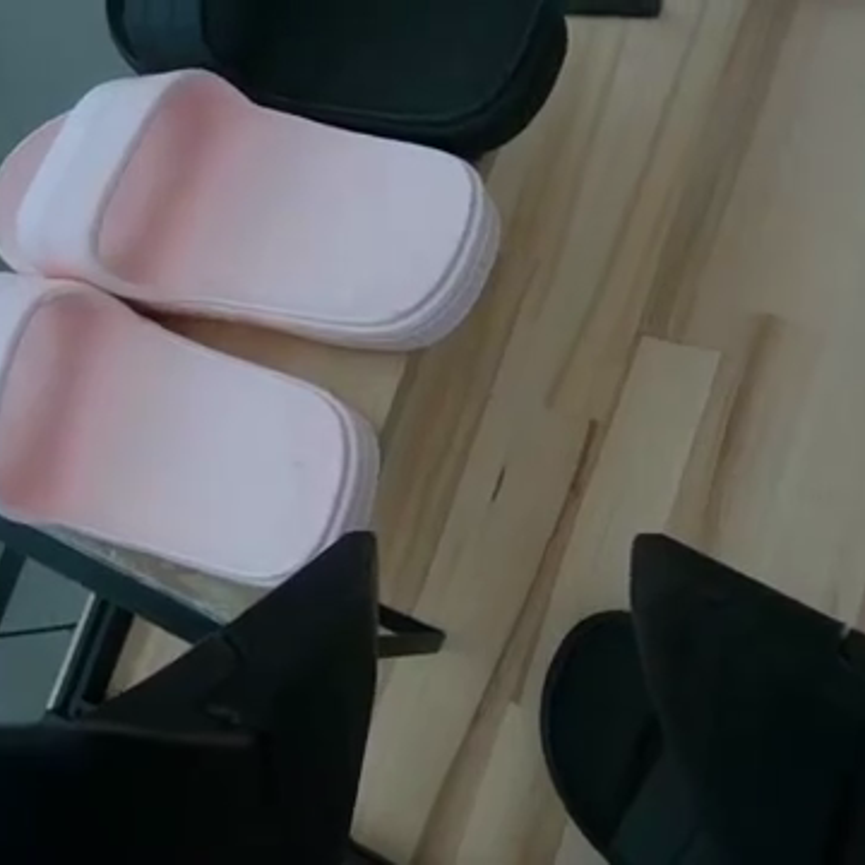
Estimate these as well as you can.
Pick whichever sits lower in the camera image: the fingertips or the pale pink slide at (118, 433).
the fingertips
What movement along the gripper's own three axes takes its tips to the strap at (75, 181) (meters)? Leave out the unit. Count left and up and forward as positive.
[0.149, 0.047, 0.215]
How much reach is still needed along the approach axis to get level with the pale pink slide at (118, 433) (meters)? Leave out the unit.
0.185
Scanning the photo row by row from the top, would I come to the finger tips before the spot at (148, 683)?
yes
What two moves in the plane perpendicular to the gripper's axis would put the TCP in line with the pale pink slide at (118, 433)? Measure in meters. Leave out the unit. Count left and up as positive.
[0.133, -0.045]
